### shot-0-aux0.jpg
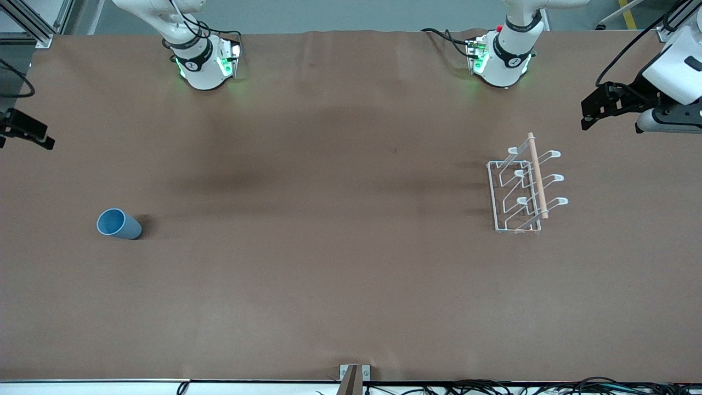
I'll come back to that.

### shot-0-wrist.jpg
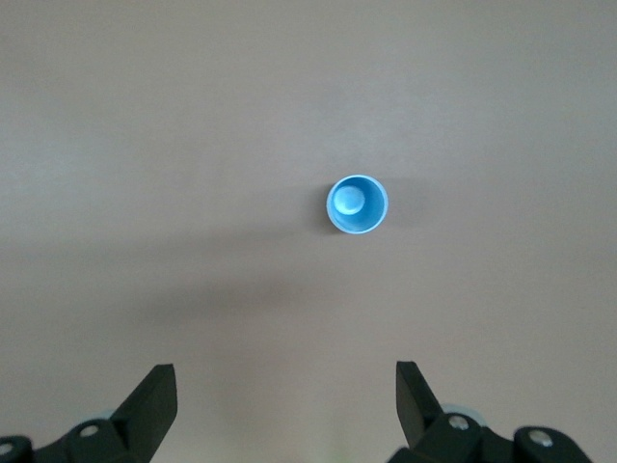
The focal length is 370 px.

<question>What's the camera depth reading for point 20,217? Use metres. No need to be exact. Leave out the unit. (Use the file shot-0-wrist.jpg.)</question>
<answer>0.61</answer>
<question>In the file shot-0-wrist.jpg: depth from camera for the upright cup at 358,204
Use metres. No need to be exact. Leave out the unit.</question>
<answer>0.59</answer>
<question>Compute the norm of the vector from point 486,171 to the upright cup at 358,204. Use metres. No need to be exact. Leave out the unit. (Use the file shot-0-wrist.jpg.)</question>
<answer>0.21</answer>
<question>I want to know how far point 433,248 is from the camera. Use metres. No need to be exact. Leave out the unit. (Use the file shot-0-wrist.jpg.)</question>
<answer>0.61</answer>
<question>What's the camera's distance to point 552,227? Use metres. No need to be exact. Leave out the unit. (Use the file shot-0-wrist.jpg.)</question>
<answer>0.60</answer>
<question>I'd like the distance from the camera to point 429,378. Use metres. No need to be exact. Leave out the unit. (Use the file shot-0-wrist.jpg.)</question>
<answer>0.65</answer>
